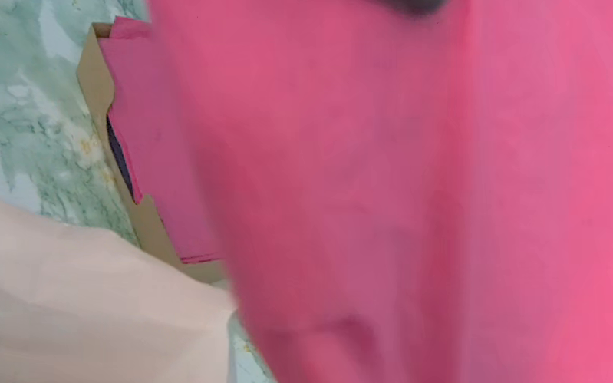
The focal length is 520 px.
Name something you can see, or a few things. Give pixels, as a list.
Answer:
- pink sheet (433, 197)

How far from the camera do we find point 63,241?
0.167 meters

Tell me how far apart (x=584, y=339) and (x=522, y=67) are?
0.061 metres

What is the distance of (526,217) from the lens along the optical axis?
92 millimetres

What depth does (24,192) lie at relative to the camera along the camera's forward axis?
1.447 feet

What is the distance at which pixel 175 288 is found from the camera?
176 mm

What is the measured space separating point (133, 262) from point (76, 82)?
0.381 meters

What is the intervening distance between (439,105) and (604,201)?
60 millimetres

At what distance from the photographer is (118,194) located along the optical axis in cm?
47.4

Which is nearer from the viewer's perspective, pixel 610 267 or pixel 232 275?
pixel 232 275

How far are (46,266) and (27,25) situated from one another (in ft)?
1.330

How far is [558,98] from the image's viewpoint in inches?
3.65

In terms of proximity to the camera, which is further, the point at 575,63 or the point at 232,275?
the point at 575,63

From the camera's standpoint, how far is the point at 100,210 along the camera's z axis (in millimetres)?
460

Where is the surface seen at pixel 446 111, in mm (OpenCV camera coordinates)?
(20, -11, 71)

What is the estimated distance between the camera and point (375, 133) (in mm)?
63

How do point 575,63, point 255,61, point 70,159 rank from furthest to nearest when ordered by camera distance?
point 70,159 → point 575,63 → point 255,61

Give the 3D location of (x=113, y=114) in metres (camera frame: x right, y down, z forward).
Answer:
(-0.147, -0.055, 0.460)
